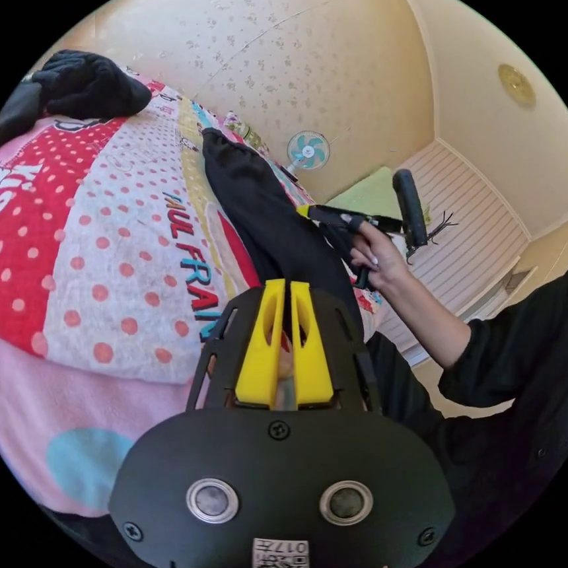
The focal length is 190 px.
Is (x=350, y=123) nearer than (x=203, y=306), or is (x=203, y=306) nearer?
(x=203, y=306)

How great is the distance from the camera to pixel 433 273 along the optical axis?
2.275 meters

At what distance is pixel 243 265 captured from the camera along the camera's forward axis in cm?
22.7

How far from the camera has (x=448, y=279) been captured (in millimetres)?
2141

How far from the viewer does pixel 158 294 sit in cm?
12.0

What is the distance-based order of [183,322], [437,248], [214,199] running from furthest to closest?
[437,248] > [214,199] > [183,322]

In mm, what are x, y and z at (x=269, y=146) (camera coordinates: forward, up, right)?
(1547, 1349, -147)

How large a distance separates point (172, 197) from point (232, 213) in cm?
9.5

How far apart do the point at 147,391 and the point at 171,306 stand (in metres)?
0.062

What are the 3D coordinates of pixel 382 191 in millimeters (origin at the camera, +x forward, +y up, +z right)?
(2291, 1342, 1418)

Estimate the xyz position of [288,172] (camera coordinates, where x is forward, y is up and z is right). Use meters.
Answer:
(1.619, 1.076, 0.043)

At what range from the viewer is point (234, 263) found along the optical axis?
8.50 inches

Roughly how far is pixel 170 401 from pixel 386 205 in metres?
2.899

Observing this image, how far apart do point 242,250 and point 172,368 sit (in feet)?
0.588

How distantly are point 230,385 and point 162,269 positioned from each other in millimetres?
118

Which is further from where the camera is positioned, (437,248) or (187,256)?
(437,248)

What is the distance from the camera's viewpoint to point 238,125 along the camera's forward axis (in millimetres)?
1143

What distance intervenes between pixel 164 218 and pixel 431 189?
3.656 metres

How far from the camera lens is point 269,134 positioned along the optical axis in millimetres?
1427

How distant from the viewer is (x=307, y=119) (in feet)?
4.594

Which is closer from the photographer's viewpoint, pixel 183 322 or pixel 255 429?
pixel 255 429

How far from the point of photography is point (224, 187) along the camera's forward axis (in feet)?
0.959

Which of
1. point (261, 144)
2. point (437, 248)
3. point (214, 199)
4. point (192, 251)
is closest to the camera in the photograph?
point (192, 251)
